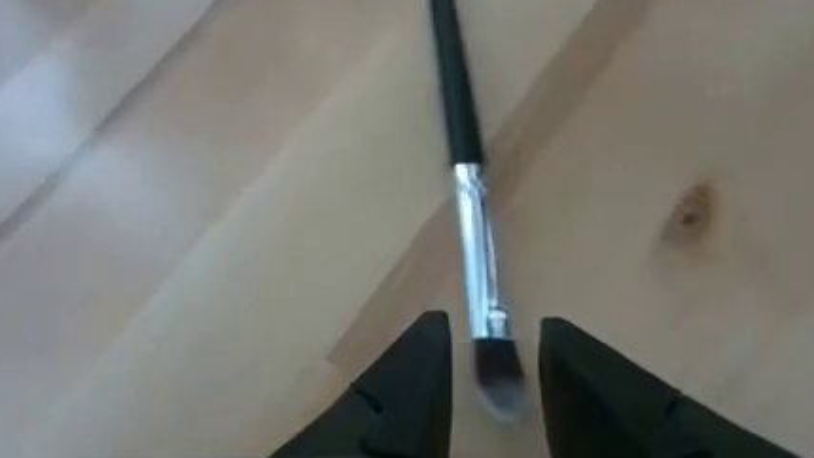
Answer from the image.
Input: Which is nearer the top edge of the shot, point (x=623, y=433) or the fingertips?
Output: The fingertips.
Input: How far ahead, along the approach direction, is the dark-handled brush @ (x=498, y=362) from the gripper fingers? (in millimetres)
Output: 8mm.
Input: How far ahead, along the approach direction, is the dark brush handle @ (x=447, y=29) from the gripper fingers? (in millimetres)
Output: 70mm.
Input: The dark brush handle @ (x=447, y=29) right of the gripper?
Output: No.
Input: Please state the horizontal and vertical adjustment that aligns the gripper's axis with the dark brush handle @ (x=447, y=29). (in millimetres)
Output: 10mm left, then 51mm up.
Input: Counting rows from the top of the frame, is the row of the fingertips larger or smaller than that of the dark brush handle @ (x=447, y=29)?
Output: Larger.
